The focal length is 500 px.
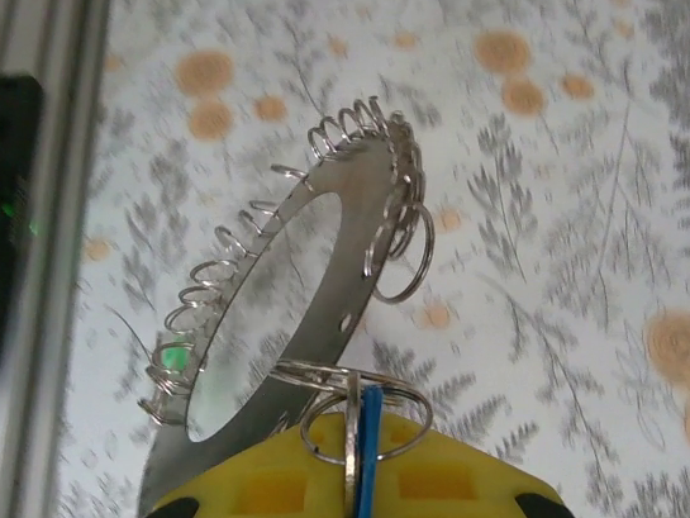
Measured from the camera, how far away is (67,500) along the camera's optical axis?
0.232 meters

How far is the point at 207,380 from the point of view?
0.830 ft

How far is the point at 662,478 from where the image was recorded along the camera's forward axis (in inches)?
9.22

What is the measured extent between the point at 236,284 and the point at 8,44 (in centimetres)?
24.7

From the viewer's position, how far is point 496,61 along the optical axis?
1.090 feet

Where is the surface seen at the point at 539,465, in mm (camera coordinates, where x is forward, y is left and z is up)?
(237, -94, -99)

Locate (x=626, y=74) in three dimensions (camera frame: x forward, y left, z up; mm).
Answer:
(328, -190, 125)

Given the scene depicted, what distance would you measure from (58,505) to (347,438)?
0.227 metres

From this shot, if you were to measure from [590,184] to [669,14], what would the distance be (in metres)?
0.166

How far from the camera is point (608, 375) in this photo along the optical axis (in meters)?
0.253

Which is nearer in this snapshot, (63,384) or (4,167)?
(63,384)

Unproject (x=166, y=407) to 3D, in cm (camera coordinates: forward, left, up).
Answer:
(24.4, 8.8, -7.3)

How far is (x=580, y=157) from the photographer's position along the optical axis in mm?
302

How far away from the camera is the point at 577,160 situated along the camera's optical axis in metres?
0.302

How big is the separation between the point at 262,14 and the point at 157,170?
0.141 m

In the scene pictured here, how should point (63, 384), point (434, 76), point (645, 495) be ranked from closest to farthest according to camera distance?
point (645, 495), point (63, 384), point (434, 76)

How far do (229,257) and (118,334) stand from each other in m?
0.071

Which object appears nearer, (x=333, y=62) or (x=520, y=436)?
(x=520, y=436)

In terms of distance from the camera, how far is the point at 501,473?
0.068 meters

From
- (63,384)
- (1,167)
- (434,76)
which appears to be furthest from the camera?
(434,76)

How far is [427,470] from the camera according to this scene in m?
0.071

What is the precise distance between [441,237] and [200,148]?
6.17 inches
